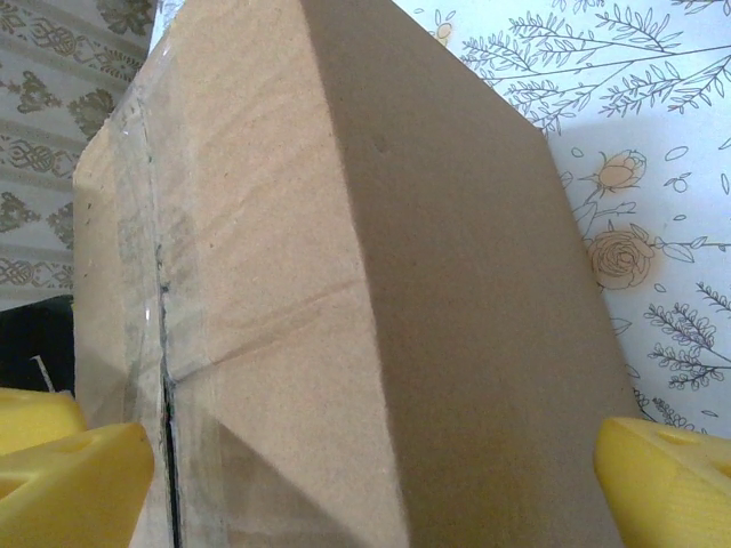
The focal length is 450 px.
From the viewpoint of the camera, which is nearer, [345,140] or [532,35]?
[345,140]

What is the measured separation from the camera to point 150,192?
0.404 feet

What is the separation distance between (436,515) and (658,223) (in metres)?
0.175

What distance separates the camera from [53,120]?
535 mm

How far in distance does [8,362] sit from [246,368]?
0.520 feet

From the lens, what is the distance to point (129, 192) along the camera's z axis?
0.132 meters

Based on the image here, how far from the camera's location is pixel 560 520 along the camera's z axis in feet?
0.312

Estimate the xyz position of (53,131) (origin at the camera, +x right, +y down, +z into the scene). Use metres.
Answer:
(-0.385, -0.173, 0.538)

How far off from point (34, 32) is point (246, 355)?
0.623 meters

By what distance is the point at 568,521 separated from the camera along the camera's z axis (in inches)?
3.85

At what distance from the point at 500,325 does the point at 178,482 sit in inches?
3.24

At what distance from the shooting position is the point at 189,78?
4.44 inches

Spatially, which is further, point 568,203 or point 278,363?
point 568,203

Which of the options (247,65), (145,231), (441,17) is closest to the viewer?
(247,65)

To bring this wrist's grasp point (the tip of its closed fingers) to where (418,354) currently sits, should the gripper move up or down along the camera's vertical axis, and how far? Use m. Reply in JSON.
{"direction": "up", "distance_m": 0.022}

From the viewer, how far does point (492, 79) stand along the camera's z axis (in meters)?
0.242

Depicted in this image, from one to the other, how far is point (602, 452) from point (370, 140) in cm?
8.0

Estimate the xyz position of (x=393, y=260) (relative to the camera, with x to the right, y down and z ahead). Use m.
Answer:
(0.004, -0.002, 0.078)

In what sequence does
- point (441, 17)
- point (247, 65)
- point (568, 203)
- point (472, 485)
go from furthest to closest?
point (441, 17) → point (568, 203) → point (247, 65) → point (472, 485)

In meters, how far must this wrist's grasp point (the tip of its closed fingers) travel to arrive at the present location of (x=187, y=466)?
0.043

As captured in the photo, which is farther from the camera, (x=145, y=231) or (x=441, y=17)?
(x=441, y=17)

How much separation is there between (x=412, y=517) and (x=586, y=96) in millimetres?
213

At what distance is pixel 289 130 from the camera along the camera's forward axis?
8.5 cm

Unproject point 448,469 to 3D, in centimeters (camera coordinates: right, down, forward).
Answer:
(1.3, 3.1, 7.1)

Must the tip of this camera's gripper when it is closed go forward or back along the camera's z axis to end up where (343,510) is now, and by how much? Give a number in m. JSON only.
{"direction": "back", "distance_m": 0.025}

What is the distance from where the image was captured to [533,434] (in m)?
0.098

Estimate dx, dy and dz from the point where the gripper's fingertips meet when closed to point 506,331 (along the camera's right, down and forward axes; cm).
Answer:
(3.1, -2.2, 1.1)
